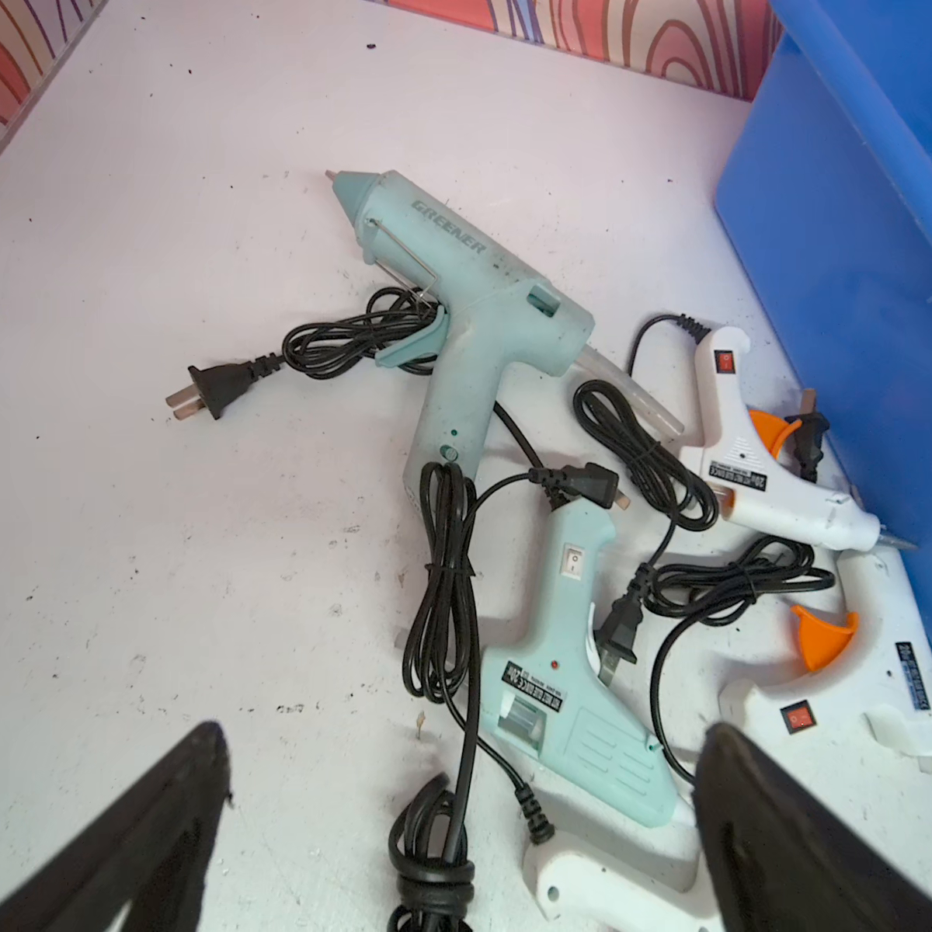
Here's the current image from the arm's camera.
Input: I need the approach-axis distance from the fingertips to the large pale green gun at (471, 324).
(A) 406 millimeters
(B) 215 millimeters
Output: (B)
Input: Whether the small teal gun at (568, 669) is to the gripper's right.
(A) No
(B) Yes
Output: (B)
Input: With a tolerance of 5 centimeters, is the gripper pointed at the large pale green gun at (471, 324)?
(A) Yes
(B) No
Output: (A)
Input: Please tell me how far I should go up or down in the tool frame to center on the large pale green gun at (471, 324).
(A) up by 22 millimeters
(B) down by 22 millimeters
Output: (A)
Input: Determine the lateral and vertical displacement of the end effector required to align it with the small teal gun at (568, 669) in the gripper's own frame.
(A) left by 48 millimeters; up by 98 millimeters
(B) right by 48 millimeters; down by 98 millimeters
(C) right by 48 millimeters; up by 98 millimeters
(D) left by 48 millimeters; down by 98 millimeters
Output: (B)
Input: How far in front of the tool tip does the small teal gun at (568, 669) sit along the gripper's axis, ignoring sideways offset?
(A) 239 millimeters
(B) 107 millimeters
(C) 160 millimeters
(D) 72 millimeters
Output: (B)
